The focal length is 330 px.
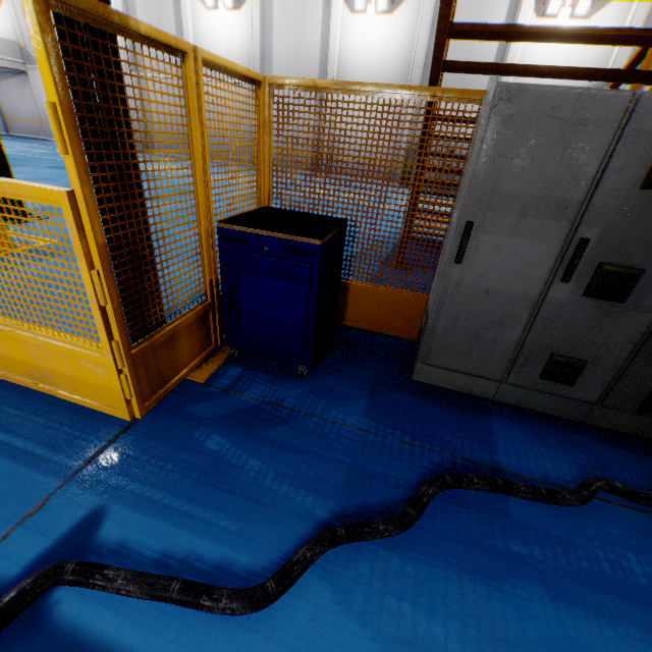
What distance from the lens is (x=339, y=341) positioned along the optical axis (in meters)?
3.42

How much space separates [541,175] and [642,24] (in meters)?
18.7

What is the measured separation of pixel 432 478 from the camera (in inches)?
79.7

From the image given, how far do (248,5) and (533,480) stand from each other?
2224cm

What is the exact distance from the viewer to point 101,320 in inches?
73.6

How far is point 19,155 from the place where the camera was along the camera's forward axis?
1404cm

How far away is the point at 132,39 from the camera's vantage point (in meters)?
1.66

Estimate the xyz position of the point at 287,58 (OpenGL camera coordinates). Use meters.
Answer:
(-1.93, 13.50, -16.45)

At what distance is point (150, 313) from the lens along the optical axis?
2201 mm

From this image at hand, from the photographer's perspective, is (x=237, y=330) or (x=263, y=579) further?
(x=237, y=330)

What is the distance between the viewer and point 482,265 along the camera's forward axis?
233 centimetres

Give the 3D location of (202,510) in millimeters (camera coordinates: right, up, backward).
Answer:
(-678, -1013, -1786)

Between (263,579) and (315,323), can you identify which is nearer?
(263,579)

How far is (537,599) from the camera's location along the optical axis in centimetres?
157

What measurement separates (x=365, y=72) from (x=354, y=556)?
19607mm

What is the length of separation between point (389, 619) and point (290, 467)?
35.5 inches

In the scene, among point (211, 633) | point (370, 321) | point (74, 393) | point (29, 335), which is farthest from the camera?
point (370, 321)

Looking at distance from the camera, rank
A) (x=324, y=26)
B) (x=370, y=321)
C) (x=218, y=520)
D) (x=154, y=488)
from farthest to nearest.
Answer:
(x=324, y=26) > (x=370, y=321) > (x=154, y=488) > (x=218, y=520)

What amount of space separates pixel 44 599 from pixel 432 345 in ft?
8.80

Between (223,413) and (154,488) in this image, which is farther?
(223,413)

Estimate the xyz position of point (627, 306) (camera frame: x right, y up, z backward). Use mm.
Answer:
(2018, 133, -2186)

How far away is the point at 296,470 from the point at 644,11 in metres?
20.5

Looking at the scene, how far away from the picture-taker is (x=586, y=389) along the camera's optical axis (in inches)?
99.3
